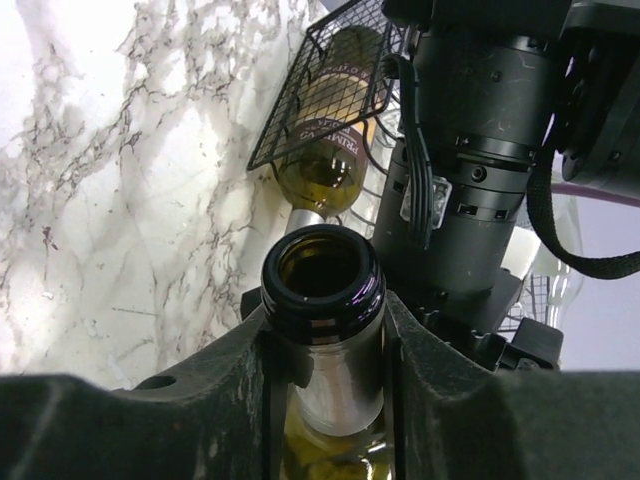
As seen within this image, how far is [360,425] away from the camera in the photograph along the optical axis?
140mm

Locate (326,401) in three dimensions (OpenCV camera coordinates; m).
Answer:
(0.002, 0.046, 0.124)

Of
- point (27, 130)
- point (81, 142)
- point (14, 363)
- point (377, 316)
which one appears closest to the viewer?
point (377, 316)

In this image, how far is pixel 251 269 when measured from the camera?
370 millimetres

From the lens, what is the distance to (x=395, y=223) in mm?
170

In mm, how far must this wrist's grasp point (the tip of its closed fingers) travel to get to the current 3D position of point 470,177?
63

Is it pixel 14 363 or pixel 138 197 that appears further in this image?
pixel 138 197

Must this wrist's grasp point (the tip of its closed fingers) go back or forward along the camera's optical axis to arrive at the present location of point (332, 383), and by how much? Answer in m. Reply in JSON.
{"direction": "back", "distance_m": 0.034}

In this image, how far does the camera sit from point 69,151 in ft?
0.92

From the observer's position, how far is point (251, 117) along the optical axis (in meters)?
0.40

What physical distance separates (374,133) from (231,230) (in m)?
0.15

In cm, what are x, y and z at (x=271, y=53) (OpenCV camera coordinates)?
(-4.7, -18.2, 42.8)

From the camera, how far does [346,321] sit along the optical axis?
0.10 metres

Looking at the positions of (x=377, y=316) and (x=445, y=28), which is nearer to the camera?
(x=377, y=316)

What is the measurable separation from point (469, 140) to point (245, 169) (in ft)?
0.86

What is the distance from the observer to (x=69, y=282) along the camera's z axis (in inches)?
10.54

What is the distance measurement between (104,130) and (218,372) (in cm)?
26.8

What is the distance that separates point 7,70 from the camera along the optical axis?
0.26 metres

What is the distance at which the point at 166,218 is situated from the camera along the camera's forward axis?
0.32 meters

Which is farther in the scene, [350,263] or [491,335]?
[491,335]

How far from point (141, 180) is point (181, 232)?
0.148 ft

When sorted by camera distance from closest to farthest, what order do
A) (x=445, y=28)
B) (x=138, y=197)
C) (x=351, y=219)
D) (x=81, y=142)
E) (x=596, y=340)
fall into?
(x=445, y=28)
(x=81, y=142)
(x=138, y=197)
(x=351, y=219)
(x=596, y=340)

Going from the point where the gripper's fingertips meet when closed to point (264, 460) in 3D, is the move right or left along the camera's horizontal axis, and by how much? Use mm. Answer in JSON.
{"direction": "left", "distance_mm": 19}

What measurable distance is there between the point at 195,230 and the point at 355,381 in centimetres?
24.7

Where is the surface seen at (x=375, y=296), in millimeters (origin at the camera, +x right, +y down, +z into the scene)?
(13, 13, 99)

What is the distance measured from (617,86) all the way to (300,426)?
0.15m

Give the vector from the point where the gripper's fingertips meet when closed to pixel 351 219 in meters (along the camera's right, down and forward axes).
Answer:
(0.029, -0.042, 0.323)
